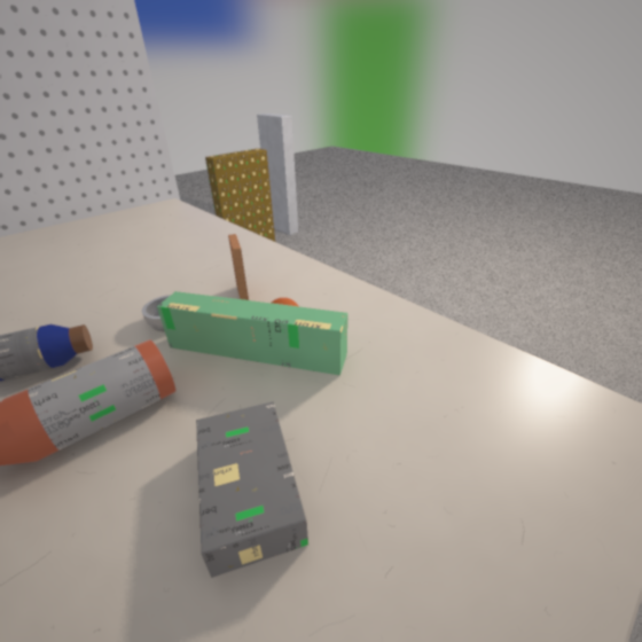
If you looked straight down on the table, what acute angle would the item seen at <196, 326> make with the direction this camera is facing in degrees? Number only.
74

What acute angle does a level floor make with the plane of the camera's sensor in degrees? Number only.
56

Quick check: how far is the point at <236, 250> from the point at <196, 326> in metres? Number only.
0.117

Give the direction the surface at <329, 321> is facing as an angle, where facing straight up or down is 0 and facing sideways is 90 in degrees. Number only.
0

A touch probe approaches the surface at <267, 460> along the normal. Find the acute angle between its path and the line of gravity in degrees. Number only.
0

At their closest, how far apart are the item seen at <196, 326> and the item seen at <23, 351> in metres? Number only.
0.079

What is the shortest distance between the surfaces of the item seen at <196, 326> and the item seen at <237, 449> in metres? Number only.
0.077

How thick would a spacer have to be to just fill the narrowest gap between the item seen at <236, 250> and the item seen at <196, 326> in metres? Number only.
0.073

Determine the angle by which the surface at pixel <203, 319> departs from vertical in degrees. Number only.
1

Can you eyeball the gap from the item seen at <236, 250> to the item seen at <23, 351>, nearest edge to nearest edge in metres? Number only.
0.178

